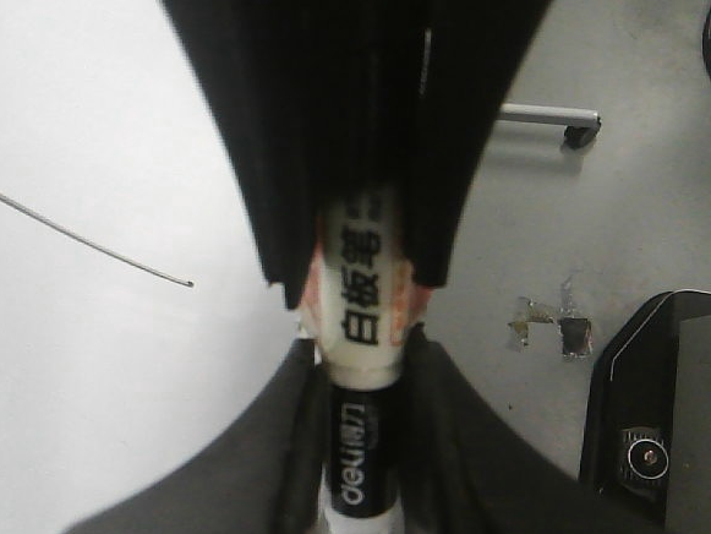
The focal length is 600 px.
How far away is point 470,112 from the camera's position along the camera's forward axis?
0.072m

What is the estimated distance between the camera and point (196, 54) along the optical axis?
71 millimetres

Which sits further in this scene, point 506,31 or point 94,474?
point 94,474

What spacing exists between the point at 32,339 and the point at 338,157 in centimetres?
24.0

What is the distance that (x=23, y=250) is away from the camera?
276mm

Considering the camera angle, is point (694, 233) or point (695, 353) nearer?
point (695, 353)

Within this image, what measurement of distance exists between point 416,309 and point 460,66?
0.052m

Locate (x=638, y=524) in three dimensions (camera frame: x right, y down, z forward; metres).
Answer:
(0.030, 0.027, 0.065)

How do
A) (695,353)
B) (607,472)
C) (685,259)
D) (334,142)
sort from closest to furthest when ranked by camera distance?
(334,142), (695,353), (607,472), (685,259)

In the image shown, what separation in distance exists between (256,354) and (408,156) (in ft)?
0.929

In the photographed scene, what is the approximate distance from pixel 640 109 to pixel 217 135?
1.130 metres

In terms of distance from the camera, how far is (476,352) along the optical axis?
110.9 cm

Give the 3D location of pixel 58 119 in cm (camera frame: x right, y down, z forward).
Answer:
(-14.0, -7.0, 28.7)

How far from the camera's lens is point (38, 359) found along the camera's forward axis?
10.99 inches

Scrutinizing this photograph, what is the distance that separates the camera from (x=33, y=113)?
280mm

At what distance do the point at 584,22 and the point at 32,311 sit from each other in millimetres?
1370

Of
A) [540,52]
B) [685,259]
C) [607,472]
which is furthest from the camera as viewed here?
[540,52]

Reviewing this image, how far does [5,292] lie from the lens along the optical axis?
0.271m

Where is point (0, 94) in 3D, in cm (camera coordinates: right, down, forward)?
(-15.8, -7.7, 27.1)

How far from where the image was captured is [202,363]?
334 mm

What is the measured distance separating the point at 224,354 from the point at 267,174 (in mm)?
278

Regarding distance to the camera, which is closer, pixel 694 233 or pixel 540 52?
pixel 694 233

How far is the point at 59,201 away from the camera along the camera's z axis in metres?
0.287
